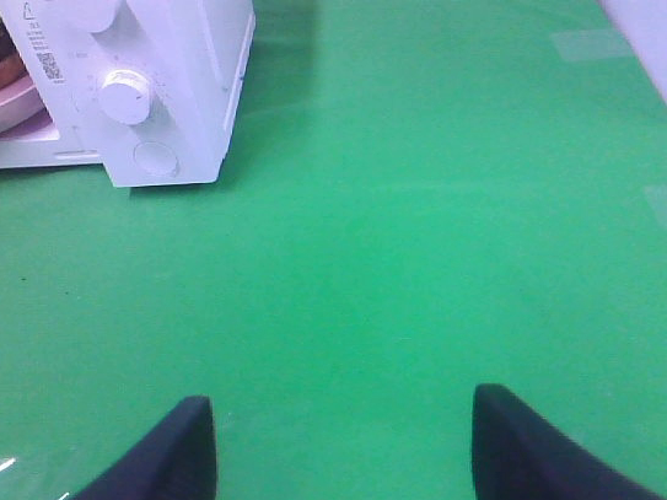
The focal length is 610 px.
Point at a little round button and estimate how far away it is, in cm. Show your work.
Pixel: (124, 95)
Edges: (98, 97), (151, 97)
Span in the image = 151 - 98 = 53 px
True span ≈ 3.7 cm
Depth = focal length · true span / span in the image = 610 · 3.7 / 53 = 42.6 cm
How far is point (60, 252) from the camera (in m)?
0.505
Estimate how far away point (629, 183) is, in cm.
51.8
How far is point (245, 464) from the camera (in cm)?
37.8
